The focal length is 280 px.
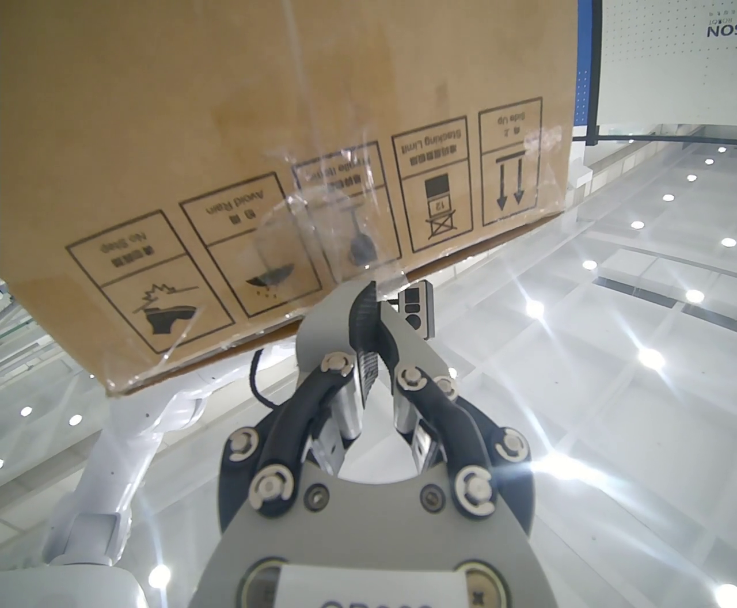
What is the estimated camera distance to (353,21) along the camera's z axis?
2.44 inches

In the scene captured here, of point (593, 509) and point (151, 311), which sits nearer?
point (151, 311)

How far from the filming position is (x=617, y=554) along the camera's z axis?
2.991 meters

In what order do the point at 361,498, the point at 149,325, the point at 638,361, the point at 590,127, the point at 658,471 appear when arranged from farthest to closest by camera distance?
the point at 638,361
the point at 658,471
the point at 590,127
the point at 149,325
the point at 361,498

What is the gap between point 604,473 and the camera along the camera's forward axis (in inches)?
140.39

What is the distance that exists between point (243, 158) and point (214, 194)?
0.48 inches

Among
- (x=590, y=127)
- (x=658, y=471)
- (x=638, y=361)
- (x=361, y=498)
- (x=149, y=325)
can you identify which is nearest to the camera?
(x=361, y=498)

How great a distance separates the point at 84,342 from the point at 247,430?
2.22 inches

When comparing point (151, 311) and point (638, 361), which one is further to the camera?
point (638, 361)

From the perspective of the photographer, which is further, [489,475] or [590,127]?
[590,127]

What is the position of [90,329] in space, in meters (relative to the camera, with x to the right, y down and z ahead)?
(-0.083, 0.007, 0.075)

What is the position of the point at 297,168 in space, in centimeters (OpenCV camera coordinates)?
(-2.2, -3.7, 7.4)

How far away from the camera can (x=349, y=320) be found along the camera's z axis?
100 mm

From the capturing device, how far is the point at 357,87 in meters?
0.070

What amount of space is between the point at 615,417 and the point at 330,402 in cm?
549.8

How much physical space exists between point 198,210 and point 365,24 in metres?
0.063

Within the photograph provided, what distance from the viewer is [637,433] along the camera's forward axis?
364.8cm

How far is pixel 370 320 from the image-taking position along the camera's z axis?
0.115m

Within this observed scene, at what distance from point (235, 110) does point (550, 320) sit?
6254mm

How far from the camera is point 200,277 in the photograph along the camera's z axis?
3.14 inches

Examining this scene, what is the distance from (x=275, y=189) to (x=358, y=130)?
2.8 cm

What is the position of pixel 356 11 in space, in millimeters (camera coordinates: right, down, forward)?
(-5, -70, 61)

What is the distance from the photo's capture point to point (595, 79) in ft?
5.032
